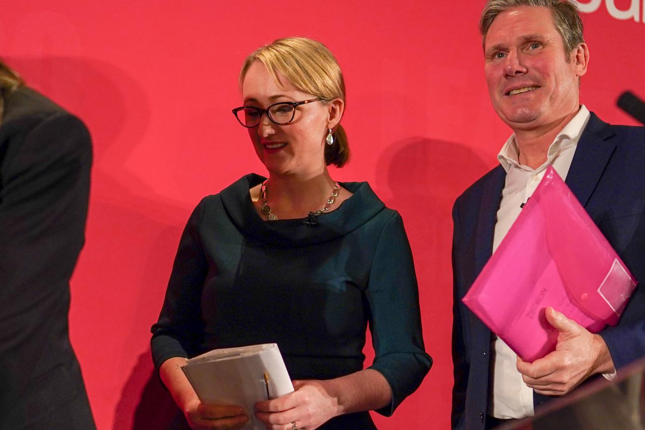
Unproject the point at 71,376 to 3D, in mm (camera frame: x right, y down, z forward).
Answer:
(-322, 206, 1147)

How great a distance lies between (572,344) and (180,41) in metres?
1.28

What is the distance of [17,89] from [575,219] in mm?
950

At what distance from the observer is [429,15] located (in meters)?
2.73

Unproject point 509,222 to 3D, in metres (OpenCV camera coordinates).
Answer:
(0.41, 0.02, 2.04)

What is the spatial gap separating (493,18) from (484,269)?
868mm

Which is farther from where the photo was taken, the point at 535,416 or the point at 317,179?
the point at 317,179

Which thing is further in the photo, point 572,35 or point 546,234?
point 572,35

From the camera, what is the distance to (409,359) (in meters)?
1.92

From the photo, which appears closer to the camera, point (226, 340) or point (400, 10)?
point (226, 340)

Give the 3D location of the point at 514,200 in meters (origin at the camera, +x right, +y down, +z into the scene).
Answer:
(0.42, -0.03, 2.07)

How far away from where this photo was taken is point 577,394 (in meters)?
0.78

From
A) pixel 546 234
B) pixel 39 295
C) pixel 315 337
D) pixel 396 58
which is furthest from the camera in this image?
pixel 396 58

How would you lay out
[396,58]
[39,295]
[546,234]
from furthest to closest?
[396,58] → [546,234] → [39,295]

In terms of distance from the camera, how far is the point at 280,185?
2.10 metres

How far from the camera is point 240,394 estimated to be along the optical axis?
174 cm

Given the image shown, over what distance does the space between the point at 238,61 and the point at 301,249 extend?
680 millimetres

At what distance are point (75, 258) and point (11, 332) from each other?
0.44 feet

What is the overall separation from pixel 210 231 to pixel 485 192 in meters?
0.63

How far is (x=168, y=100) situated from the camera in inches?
92.0

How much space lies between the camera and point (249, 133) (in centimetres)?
244

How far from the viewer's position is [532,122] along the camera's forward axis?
2.05 m

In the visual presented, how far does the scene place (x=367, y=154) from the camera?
2.60m
